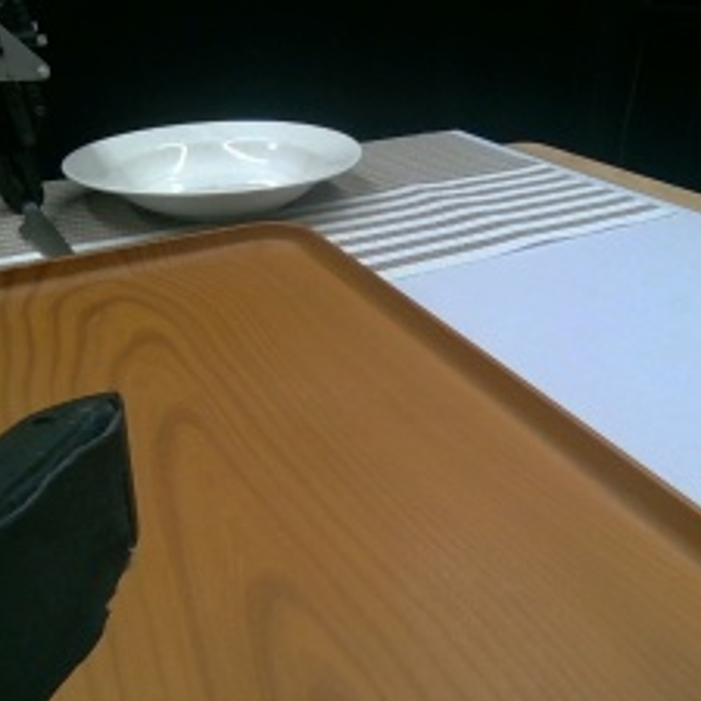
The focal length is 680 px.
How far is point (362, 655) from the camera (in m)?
0.178
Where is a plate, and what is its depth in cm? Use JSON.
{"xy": [197, 166], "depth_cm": 54.8}
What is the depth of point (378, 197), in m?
0.513
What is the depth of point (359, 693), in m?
0.168
